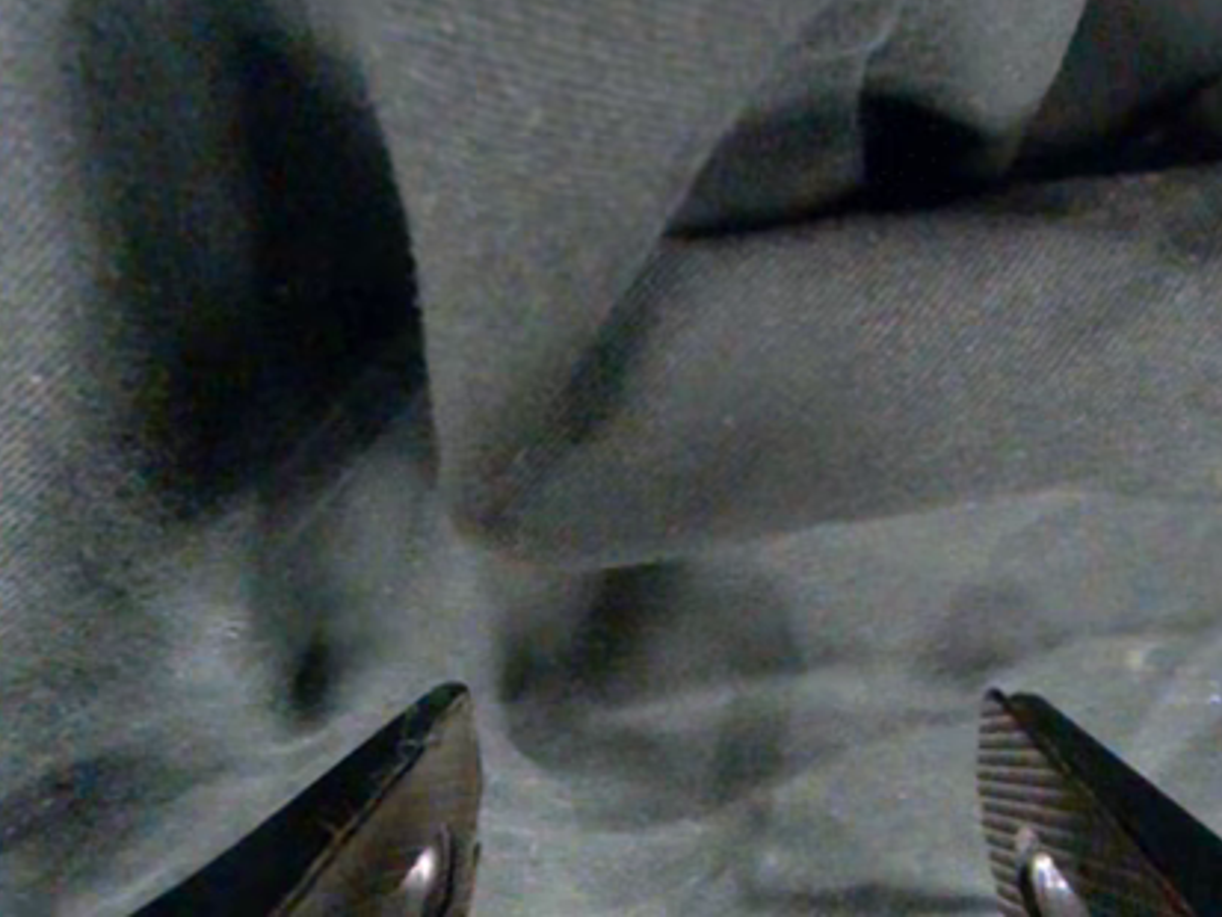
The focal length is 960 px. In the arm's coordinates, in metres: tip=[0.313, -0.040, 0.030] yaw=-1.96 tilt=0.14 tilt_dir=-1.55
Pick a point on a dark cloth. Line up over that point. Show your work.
Dark cloth: at (732, 300)
Where the gripper would land: (714, 530)
Gap right in the image: about 0.000 m
Gap up in the image: about 0.039 m
Image right, in the arm's axes = (cos(yaw), sin(yaw)) = (cos(-1.96), sin(-1.96)) = (-0.379, -0.925)
Image up, in the arm's axes = (-sin(yaw), cos(yaw)) = (0.925, -0.379)
Move = gap right * image right + gap up * image up = 0.000 * (-0.379, -0.925) + 0.039 * (0.925, -0.379) = (0.036, -0.015) m
Target = tip + move = (0.313, -0.040) + (0.036, -0.015) = (0.349, -0.055) m
Length of the move = sqrt(0.036^2 + (-0.015)^2) = 0.039 m
Lined up before the move (within 0.02 m)? 0.039 >= 0.02, so no
